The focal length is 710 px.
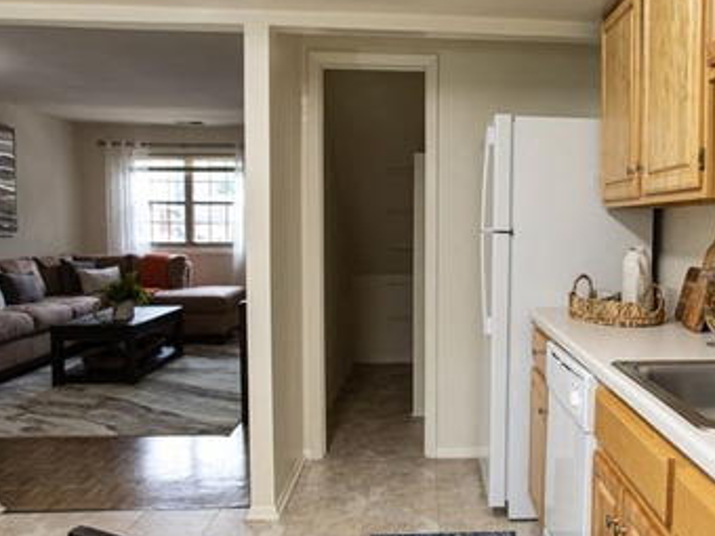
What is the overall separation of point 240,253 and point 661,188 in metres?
7.00

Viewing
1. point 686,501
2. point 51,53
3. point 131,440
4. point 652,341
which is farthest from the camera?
point 51,53

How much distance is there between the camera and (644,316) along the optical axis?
238 cm

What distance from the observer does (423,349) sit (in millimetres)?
4225

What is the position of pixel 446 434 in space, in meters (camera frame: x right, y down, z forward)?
(0.49, 0.90, 3.77)

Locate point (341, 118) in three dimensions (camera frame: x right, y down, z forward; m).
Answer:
(-0.09, -1.03, 5.07)

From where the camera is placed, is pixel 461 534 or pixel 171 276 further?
pixel 171 276

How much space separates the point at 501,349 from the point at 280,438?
107 cm

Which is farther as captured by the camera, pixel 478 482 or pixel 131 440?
pixel 131 440

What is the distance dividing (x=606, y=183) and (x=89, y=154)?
7.54 m

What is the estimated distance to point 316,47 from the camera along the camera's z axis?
3.73m

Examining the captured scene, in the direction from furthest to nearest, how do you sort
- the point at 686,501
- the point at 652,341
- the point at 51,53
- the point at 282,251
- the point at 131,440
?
the point at 51,53 > the point at 131,440 > the point at 282,251 > the point at 652,341 > the point at 686,501

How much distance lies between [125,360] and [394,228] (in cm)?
234

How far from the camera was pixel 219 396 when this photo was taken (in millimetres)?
5323

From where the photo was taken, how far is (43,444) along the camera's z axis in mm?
4225

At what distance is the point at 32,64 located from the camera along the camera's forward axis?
574cm

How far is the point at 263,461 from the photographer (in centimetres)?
305

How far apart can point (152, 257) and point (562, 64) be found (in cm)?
579

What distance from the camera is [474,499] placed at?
3165 mm

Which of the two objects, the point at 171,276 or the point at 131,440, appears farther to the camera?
the point at 171,276

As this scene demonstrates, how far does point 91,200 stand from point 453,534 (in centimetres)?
736

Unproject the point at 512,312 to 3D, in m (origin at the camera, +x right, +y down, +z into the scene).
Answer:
(0.64, 0.18, 2.88)

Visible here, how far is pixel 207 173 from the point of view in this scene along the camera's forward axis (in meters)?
8.91
